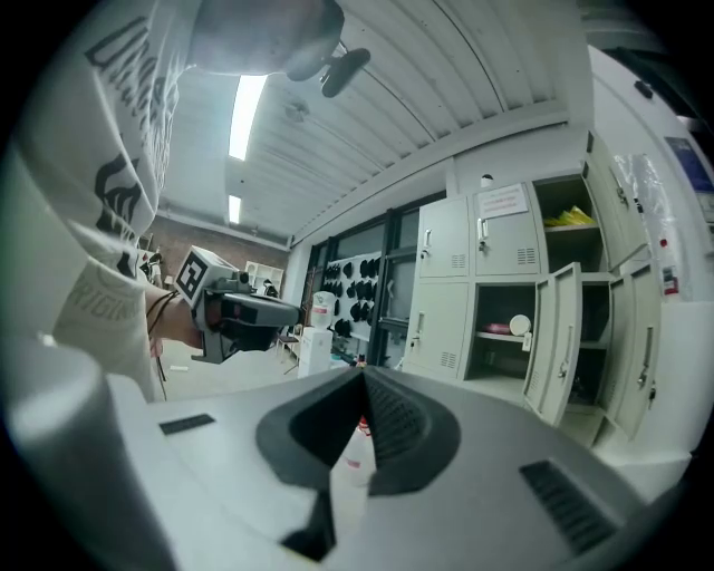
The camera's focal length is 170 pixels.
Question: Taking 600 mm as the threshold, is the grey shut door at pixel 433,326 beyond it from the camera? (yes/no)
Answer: Yes

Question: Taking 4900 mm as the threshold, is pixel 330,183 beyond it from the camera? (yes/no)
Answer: No

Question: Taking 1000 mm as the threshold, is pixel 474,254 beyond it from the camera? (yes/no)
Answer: No

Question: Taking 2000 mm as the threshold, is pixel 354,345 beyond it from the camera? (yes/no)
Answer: Yes

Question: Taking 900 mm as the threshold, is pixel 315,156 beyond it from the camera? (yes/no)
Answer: Yes

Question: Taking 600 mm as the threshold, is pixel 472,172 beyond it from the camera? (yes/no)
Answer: Yes

